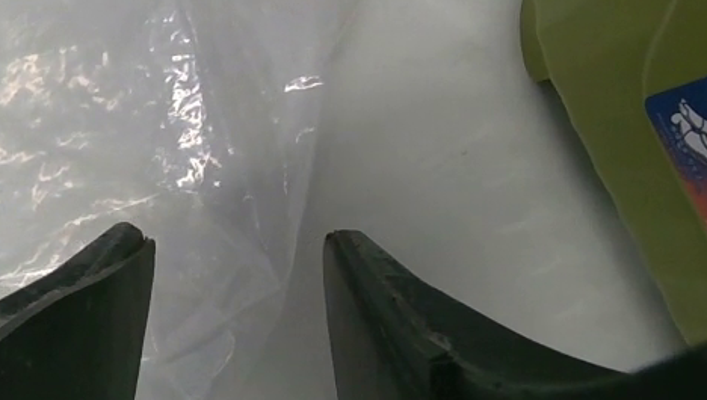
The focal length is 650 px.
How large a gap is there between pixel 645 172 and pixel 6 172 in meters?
0.194

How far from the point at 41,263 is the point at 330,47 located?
4.85 inches

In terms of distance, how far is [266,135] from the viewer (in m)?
0.222

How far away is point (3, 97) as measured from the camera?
20.2cm

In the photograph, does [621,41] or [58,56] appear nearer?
[621,41]

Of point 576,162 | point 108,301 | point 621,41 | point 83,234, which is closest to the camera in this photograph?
point 108,301

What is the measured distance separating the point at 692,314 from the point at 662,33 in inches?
3.54

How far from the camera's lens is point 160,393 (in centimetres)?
20.6

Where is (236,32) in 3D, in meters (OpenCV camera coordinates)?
(-0.041, -0.059, 0.223)

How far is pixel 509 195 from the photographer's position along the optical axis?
241 mm

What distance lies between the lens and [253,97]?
0.222 metres

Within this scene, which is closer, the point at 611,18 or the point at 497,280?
the point at 611,18

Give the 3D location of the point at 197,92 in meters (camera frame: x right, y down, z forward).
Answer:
(-0.054, -0.037, 0.218)

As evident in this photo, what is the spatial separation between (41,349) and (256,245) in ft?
0.463

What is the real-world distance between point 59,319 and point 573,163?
20.2cm

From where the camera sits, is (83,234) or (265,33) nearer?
(83,234)

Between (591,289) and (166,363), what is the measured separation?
0.148 metres

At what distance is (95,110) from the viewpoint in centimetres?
20.9

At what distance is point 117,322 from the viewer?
0.109 m

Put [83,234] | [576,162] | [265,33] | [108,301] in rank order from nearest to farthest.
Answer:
[108,301], [83,234], [265,33], [576,162]

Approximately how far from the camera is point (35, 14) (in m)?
0.207

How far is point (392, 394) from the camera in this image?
0.290 ft

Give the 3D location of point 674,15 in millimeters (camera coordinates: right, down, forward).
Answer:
(72, -42, 158)
